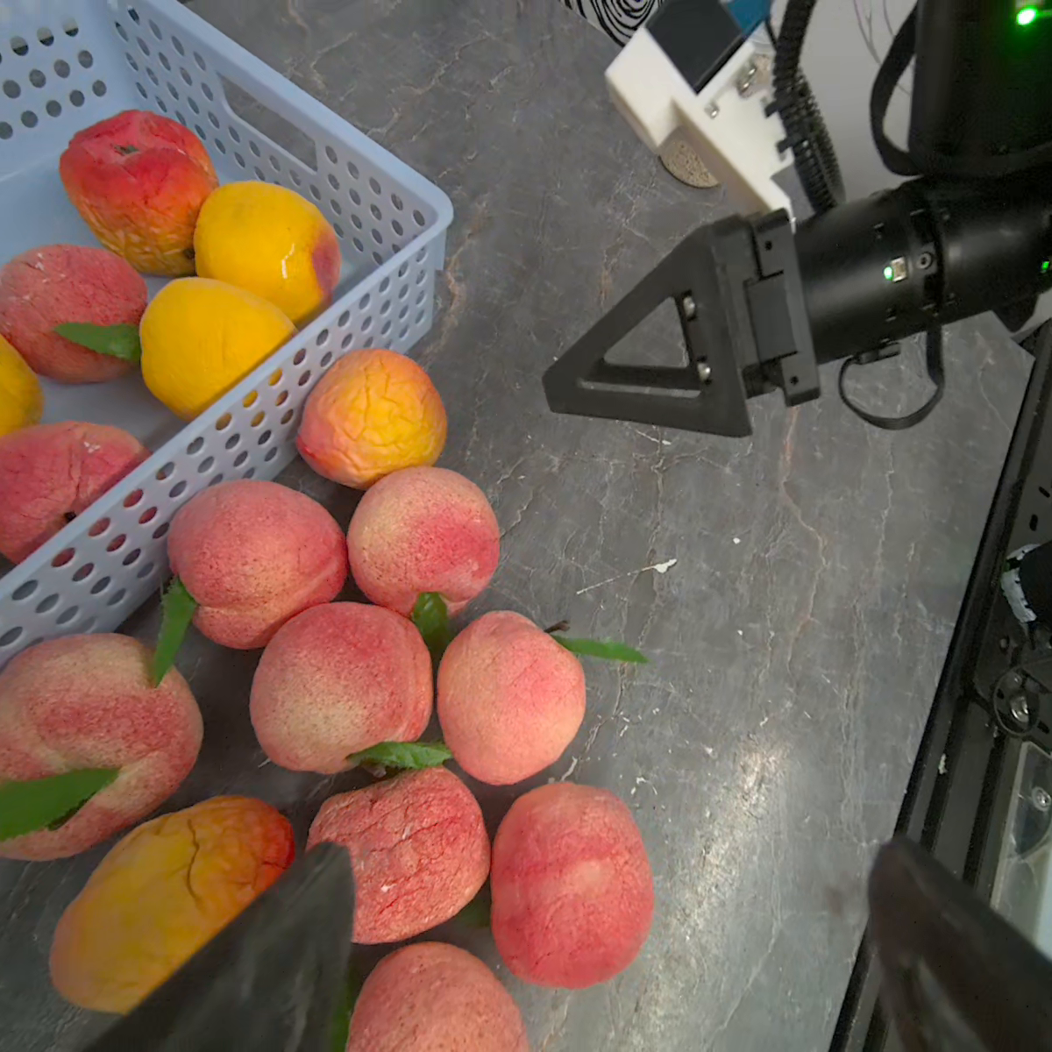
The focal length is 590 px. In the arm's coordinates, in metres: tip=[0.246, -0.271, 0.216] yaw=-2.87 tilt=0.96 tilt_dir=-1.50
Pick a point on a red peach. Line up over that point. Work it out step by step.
Red peach: at (256, 542)
Where the gripper would land: (499, 854)
Error right in the picture ≈ -0.109 m
Error up in the picture ≈ 0.107 m
Picture right, in the arm's axes = (cos(yaw), sin(yaw)) = (cos(-2.87), sin(-2.87)) = (-0.963, -0.268)
Picture up, in the arm's axes = (-sin(yaw), cos(yaw)) = (0.268, -0.963)
Move = error right × picture right + error up × picture up = -0.109 × (-0.963, -0.268) + 0.107 × (0.268, -0.963) = (0.134, -0.074) m
Goal = tip + move = (0.246, -0.271) + (0.134, -0.074) = (0.380, -0.345) m
Length of the move = √(0.134² + (-0.074)²) = 0.153 m
Lined up before moving (within 0.02 m)? 0.153 ≥ 0.02, so no
